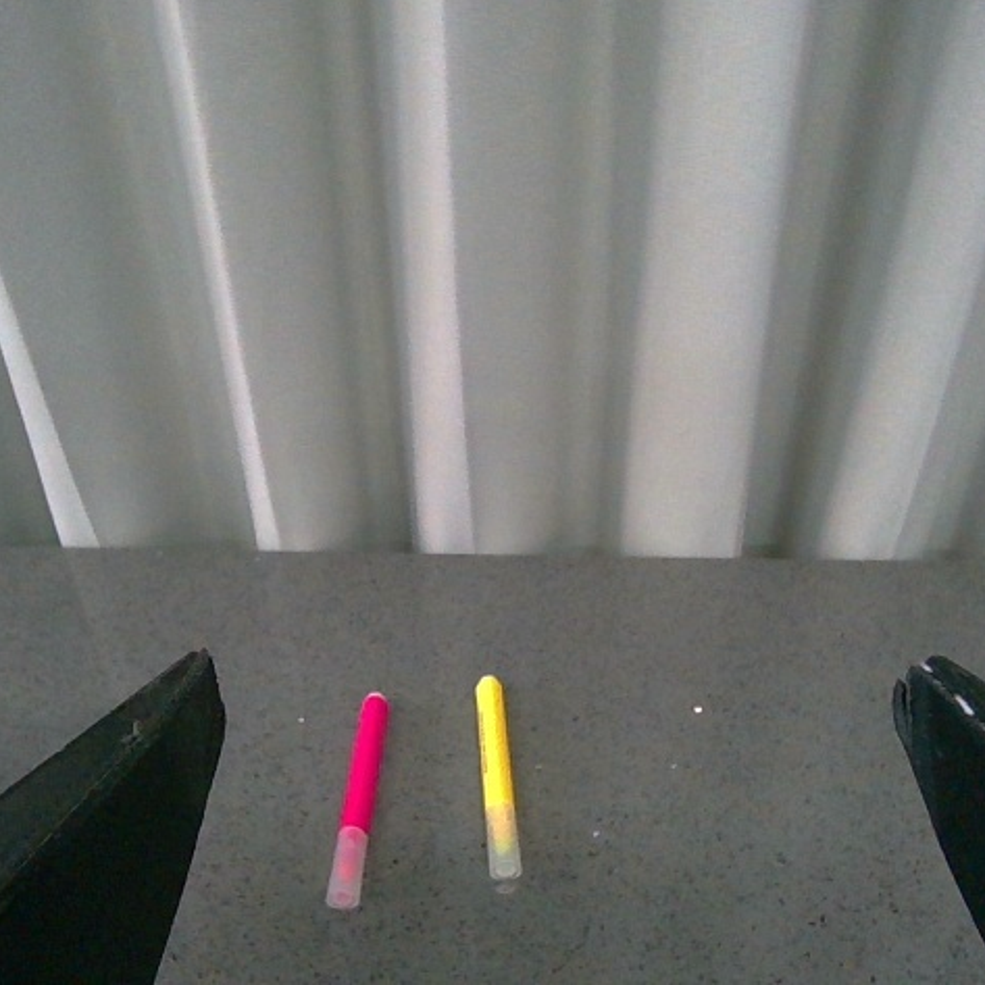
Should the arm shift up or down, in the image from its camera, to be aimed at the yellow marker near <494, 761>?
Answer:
Down, toward the yellow marker near <494, 761>.
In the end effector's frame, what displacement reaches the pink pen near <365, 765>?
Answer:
71 mm to the left, 281 mm down and 239 mm forward to get there.
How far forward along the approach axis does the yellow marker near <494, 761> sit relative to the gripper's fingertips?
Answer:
Estimated 244 mm.
